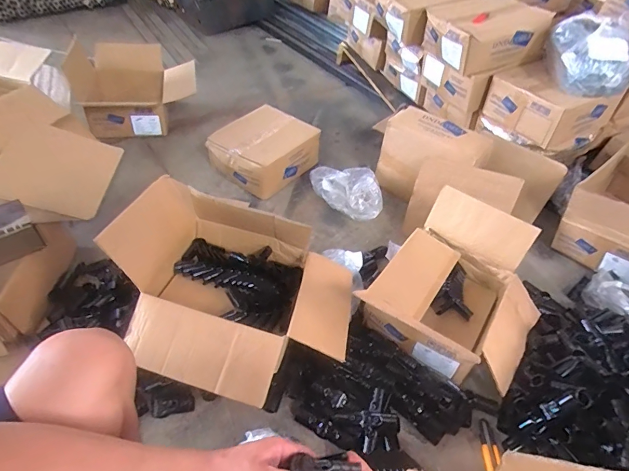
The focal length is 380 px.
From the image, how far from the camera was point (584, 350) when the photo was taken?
86.5 centimetres

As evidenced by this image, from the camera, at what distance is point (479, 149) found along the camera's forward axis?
3.873 ft

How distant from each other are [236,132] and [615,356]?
125.7 cm

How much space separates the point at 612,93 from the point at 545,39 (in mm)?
317

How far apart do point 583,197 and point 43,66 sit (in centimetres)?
197.0

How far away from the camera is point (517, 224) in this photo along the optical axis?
99.7 cm

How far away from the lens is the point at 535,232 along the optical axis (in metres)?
0.967

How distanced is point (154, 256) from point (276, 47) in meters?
1.926

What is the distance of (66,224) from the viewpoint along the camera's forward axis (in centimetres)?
108.9

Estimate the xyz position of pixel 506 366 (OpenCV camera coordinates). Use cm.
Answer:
(42.4, 29.1, 85.0)

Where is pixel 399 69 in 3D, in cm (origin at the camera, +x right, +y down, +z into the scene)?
(37.3, -73.5, 169.6)

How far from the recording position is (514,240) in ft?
3.287

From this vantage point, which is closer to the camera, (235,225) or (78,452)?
(78,452)

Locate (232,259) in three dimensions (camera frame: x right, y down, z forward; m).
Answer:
(-0.211, 0.062, 0.985)

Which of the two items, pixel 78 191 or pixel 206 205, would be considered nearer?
pixel 206 205

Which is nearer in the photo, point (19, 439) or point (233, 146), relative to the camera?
point (19, 439)

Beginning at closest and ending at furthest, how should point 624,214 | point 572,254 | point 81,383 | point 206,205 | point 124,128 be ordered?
point 81,383
point 206,205
point 624,214
point 572,254
point 124,128

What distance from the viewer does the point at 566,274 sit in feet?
3.963

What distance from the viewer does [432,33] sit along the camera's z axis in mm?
1382

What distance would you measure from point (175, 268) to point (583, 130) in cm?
135.5

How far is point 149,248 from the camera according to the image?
871mm

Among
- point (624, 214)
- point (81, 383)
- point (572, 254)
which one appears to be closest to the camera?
point (81, 383)

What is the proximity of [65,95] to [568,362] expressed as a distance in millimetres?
2006
